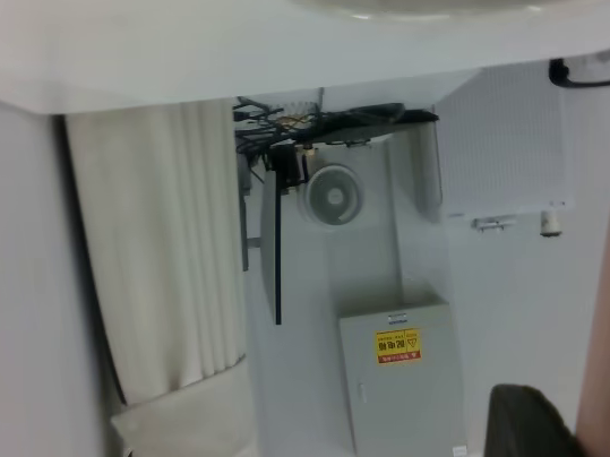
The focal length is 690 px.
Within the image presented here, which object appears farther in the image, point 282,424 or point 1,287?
point 282,424

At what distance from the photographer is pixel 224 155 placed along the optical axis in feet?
2.811

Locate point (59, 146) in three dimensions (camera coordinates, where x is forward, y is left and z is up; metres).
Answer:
(0.752, 0.267, 0.089)

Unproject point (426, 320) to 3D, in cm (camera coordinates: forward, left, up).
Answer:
(304.4, -53.6, -40.9)

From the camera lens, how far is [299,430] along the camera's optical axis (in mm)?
3087

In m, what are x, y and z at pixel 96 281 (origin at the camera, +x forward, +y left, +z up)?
(0.761, 0.230, -0.058)

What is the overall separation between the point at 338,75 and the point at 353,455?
8.818 ft

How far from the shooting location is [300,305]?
309.6cm

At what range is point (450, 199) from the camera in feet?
9.780

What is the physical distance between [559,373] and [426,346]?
2.035ft

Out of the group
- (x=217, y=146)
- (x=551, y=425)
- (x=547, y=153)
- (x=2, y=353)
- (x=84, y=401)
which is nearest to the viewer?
(x=551, y=425)

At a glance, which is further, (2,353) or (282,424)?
(282,424)

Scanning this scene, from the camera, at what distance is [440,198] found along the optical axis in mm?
2977

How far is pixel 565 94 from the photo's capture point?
10.143ft

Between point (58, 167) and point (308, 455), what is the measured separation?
2.604 m

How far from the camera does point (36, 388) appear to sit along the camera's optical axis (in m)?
0.607

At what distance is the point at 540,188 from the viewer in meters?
2.985

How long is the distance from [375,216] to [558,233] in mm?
807

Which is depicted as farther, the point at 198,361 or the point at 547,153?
the point at 547,153

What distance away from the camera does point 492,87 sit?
2.967m

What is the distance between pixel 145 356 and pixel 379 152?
243.1 cm

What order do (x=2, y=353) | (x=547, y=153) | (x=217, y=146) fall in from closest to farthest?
(x=2, y=353), (x=217, y=146), (x=547, y=153)

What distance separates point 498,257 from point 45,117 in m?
2.651
